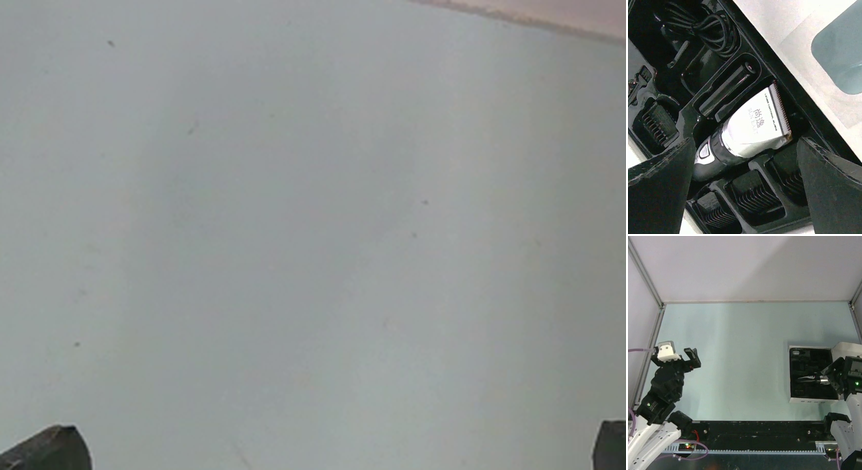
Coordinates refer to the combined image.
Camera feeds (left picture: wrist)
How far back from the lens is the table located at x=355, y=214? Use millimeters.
Maybe 523 millimeters.

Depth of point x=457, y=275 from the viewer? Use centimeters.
Its depth is about 50.3 centimeters.

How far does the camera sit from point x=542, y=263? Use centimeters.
51.6 centimeters, roughly.

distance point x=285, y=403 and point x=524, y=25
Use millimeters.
Roughly 364 millimeters.

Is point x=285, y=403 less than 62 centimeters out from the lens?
Yes.

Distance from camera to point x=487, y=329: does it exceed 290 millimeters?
Yes.

